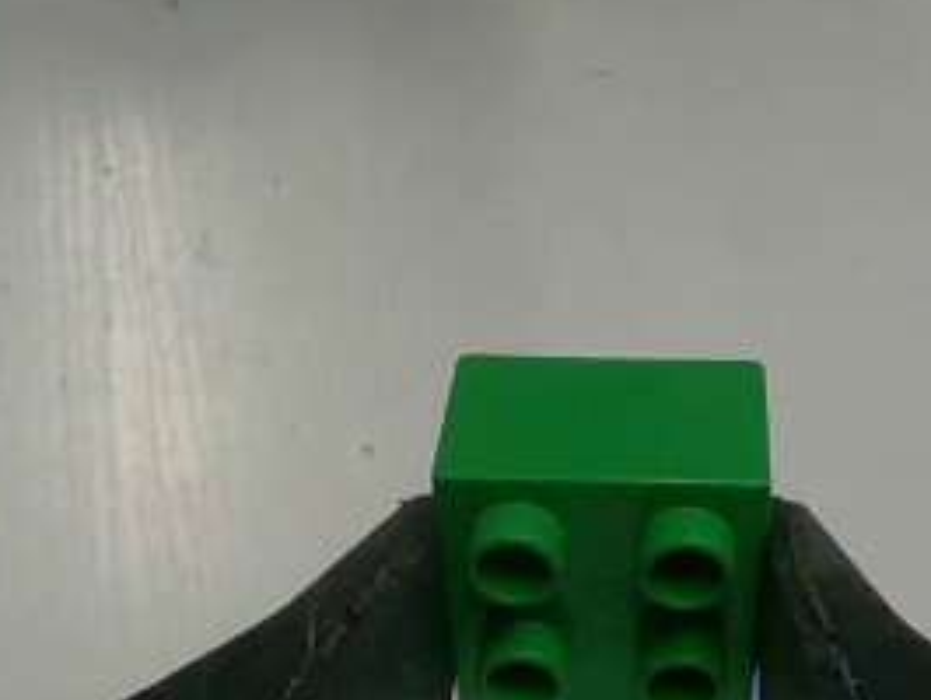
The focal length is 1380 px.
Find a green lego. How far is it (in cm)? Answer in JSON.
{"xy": [603, 446], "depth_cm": 13.1}
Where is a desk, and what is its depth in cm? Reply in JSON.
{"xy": [33, 225], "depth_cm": 38.6}
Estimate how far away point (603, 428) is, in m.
0.133
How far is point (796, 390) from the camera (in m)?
0.490
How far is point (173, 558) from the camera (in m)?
0.380
